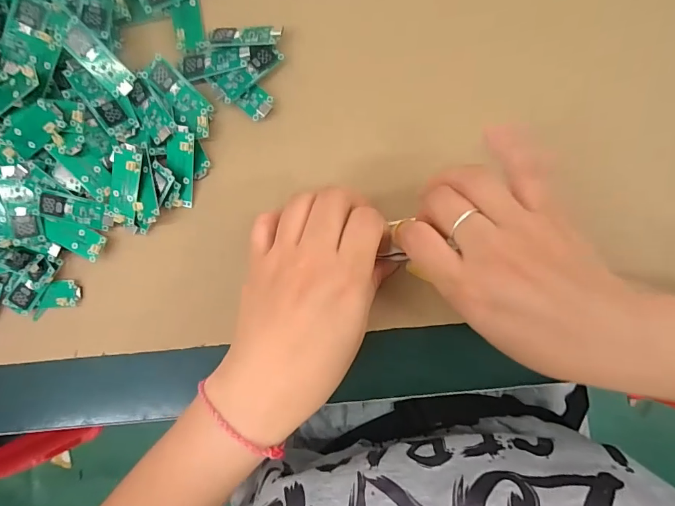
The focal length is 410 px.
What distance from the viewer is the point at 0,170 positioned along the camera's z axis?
0.26 meters

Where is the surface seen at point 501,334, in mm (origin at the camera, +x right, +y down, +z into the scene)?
(77, 39, 199)

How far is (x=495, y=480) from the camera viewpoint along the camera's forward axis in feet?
0.69

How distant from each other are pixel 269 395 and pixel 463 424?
185 millimetres

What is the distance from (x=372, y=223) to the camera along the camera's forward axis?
0.21 m

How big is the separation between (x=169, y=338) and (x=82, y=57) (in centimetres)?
19.0

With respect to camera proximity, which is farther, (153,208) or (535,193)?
(153,208)

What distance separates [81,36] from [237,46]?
9.6 cm

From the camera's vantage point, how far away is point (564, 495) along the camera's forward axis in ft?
0.65

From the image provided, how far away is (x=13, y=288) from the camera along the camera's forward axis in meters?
0.27

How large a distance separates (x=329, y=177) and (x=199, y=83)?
106mm

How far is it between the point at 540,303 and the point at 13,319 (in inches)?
13.27

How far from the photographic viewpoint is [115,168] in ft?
0.83

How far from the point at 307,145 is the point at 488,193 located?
0.12m

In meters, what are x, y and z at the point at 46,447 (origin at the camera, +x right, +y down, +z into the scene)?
(-0.658, 0.440, 0.878)

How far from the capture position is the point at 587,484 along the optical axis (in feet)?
0.66

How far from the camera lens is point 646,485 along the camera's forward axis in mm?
217

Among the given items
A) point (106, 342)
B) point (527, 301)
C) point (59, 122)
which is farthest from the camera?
point (106, 342)

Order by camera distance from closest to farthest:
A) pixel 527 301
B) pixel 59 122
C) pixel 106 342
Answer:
pixel 527 301, pixel 59 122, pixel 106 342

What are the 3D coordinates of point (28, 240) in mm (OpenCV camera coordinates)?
(-208, -8, 264)

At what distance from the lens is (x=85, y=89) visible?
253mm

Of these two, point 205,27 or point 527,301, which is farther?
point 205,27

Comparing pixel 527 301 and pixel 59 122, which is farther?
pixel 59 122
